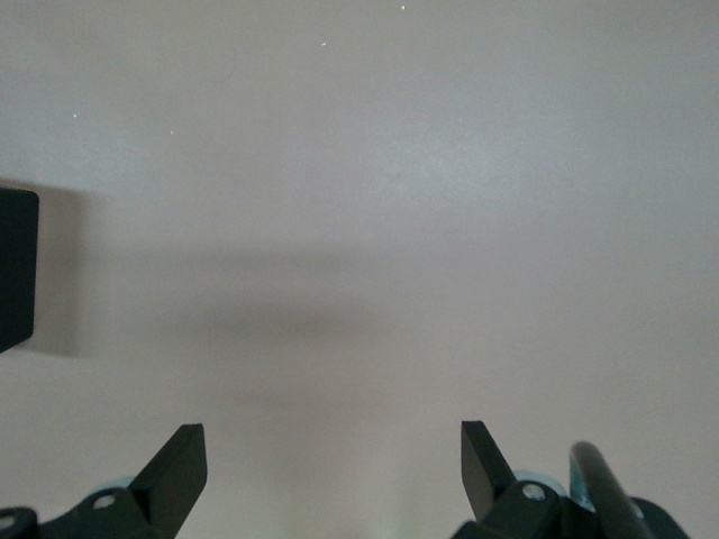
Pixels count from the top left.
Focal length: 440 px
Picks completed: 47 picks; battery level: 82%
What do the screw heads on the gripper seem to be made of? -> They seem to be made of shiny metal.
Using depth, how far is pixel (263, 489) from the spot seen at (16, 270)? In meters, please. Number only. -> 0.480
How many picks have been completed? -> 47 picks have been completed.
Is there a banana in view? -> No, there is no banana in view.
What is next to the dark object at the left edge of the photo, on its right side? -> A soft shadow on the pale surface is next to it.
